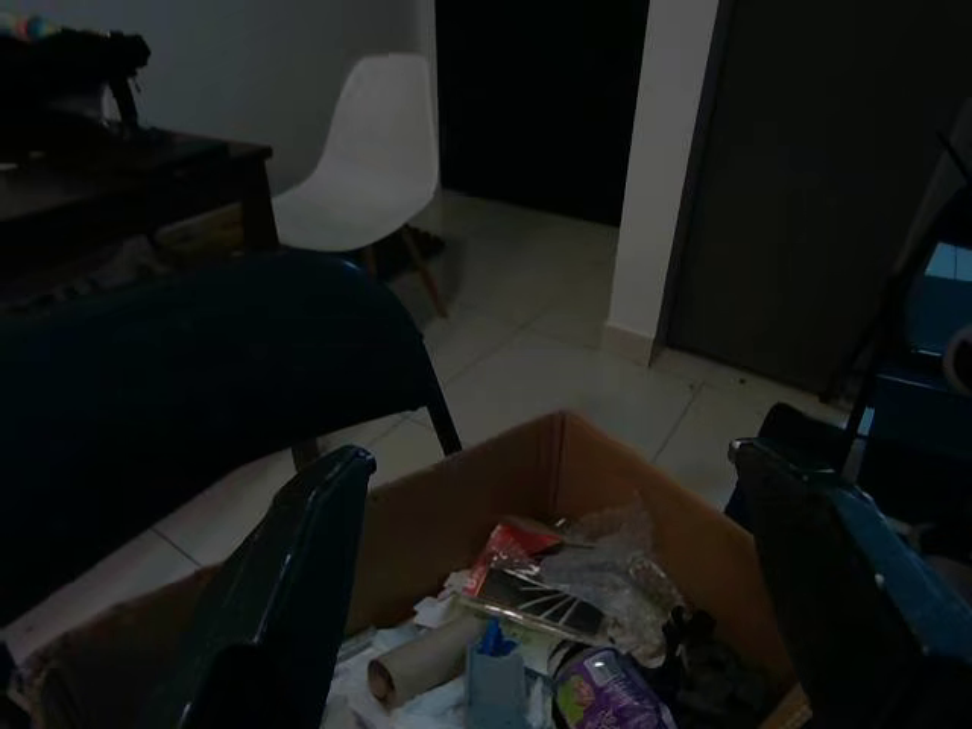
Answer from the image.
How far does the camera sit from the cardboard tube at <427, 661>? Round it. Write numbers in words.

Nineteen inches.

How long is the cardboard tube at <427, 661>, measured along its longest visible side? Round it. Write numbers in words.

Four inches.

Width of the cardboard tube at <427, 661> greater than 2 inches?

No.

